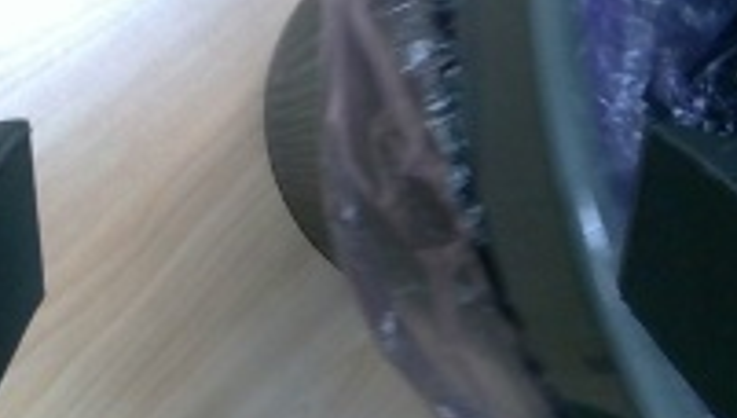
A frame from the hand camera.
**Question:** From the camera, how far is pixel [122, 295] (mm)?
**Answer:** Around 374 millimetres.

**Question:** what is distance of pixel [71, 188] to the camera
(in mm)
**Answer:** It's roughly 363 millimetres from the lens.

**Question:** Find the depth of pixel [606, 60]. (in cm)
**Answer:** About 25.1 centimetres from the camera.

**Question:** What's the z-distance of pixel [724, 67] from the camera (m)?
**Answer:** 0.293 metres or so.

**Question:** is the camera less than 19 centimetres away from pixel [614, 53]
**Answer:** No.

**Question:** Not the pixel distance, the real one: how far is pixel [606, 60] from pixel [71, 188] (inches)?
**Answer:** Looks like 9.6 inches.

